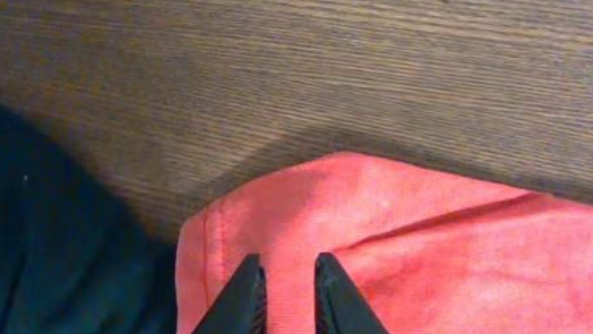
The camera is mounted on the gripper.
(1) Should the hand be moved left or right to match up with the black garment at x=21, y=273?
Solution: left
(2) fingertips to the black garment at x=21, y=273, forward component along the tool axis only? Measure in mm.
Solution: 25
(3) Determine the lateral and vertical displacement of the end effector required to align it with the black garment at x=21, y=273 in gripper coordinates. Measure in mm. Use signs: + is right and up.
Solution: (-82, -26)
